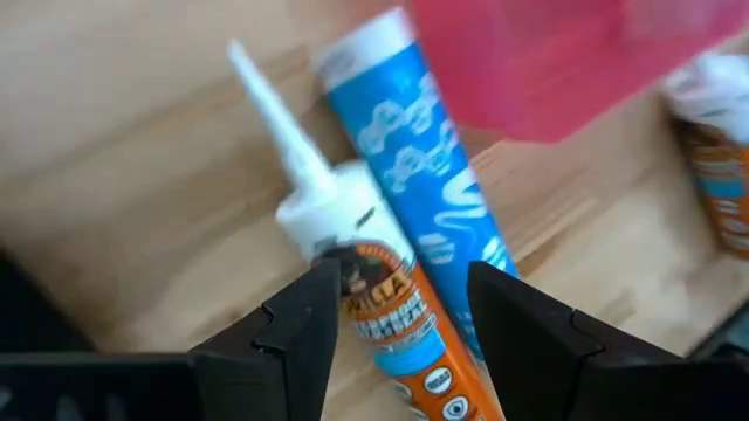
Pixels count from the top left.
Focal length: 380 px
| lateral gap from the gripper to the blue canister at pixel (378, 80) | 0.010 meters to the left |
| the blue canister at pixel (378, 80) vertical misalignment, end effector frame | 0.054 meters up |
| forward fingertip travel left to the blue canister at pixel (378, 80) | 0.084 meters |
